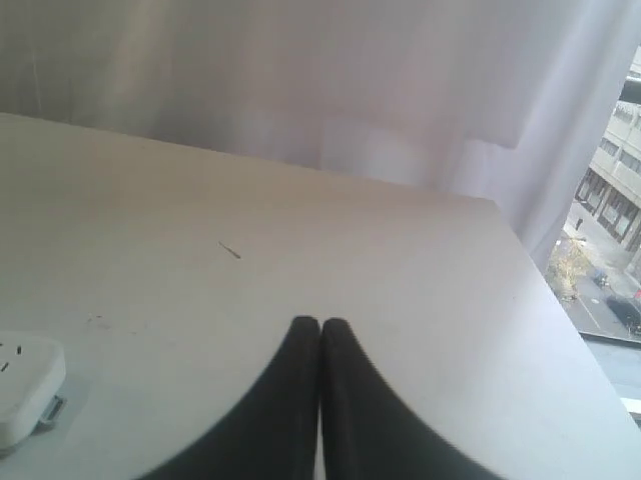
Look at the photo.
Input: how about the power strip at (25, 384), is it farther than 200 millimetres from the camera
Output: yep
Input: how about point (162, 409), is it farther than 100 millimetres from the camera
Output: yep
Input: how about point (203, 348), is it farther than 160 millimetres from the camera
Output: yep
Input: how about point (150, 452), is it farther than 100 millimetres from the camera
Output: yep
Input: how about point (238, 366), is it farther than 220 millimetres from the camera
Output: yep
